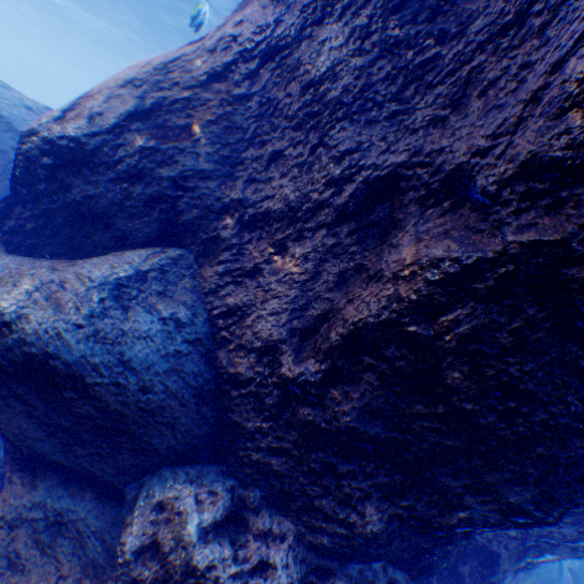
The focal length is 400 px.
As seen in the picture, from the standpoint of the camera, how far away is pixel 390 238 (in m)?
2.97

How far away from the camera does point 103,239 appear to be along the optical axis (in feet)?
13.7

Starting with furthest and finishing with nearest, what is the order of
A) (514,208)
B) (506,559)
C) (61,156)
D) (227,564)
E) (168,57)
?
(506,559), (168,57), (61,156), (227,564), (514,208)

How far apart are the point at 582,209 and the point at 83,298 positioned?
11.5ft

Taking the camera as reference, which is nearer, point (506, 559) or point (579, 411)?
point (579, 411)

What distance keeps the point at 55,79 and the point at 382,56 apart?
95.6 meters

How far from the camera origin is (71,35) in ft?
114

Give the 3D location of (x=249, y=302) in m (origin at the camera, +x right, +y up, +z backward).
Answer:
(-0.38, -0.09, -3.59)

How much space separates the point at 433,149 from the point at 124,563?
12.7ft

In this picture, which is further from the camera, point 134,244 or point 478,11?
point 134,244

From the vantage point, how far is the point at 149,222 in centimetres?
403

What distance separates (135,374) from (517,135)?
3.19 m

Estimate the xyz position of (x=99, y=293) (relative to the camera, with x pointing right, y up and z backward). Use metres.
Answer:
(-1.64, -0.01, -3.42)

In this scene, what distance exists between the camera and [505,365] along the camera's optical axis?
2340 millimetres

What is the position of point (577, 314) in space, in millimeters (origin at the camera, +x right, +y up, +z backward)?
(1501, -116, -2060)

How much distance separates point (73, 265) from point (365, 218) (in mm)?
2772

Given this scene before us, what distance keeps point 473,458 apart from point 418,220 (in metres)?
1.65

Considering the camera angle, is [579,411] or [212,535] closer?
[579,411]

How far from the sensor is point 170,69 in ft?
13.4

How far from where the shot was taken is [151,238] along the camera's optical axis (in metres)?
4.06

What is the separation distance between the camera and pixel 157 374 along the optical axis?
11.1 ft

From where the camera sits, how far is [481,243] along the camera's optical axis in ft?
7.69

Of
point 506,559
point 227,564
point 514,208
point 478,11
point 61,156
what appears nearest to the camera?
point 514,208
